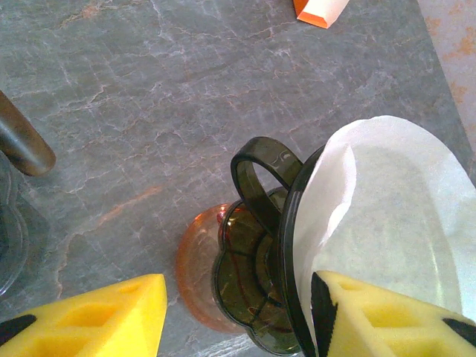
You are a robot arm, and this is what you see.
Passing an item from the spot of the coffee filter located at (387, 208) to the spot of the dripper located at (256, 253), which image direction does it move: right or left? Left
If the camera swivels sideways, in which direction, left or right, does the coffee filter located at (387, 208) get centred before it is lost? Right
